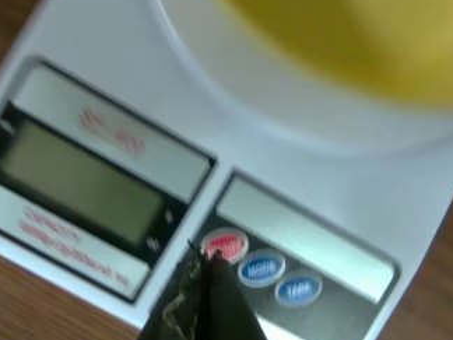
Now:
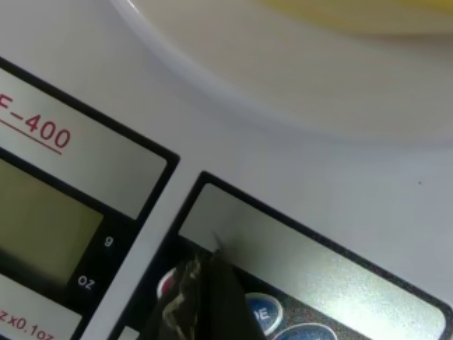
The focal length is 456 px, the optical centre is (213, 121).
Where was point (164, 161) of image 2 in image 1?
[206, 162]
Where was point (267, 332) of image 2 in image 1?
[275, 280]
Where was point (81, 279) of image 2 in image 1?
[149, 239]
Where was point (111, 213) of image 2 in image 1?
[169, 196]
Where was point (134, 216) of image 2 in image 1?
[186, 197]
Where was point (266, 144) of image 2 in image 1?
[275, 151]
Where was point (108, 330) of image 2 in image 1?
[166, 276]
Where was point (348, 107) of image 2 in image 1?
[331, 129]
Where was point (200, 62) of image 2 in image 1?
[236, 98]
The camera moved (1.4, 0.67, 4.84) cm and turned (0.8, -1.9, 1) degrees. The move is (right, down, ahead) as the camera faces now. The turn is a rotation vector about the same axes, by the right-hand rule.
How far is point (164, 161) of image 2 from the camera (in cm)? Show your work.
Match in image 1: (206, 162)
Lens distortion: small
Without the rotation = (206, 162) rotated by (-0.8, 1.9, -1) degrees = (222, 168)
Disparity in x = 222 − 164 = 58 px
Pixels from centre = 222 − 213 = 9 px
Depth = (focal length × move right − pixels from centre × move ahead) / disparity = (456 × 1.4 − 9 × 4.84) / 58 = (638.4 − 43.56) / 58 = 594.84 / 58 = 10.3 cm
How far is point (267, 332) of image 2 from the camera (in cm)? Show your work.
Match in image 1: (275, 280)
Lens distortion: small
Without the rotation = (275, 280) rotated by (-0.8, 1.9, -1) degrees = (294, 287)
Disparity in y = 287 − 332 = -45 px
Pixels from centre = 287 − 121 = 166 px
Depth = (focal length × move down − pixels from centre × move ahead) / disparity = (456 × 0.67 − 166 × 4.84) / (-45) = (305.52 − 803.44) / (-45) = -497.92 / (-45) = 11.1 cm
